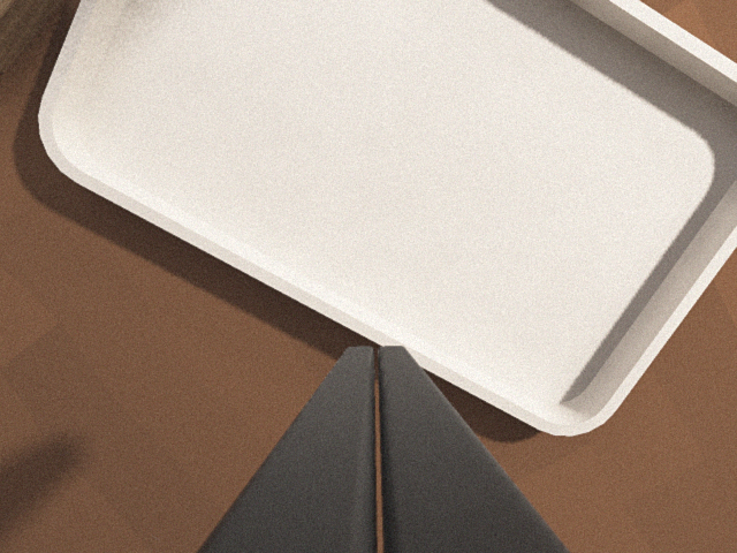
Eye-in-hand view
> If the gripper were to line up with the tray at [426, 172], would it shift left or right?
right
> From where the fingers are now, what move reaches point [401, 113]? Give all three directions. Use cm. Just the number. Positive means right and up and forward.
(1.2, 6.0, 14.1)
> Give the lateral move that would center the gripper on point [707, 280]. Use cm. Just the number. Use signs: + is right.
14.9
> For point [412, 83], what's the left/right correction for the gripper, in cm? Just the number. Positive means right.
1.7
